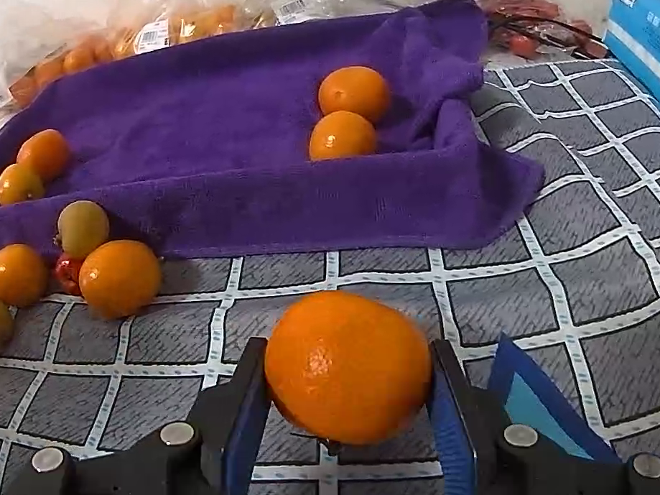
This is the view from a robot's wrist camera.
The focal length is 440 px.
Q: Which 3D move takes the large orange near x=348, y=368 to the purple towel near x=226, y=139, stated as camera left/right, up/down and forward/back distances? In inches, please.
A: 2.9in to the left, 3.5in up and 6.4in forward
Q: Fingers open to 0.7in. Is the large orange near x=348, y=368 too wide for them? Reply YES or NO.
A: YES
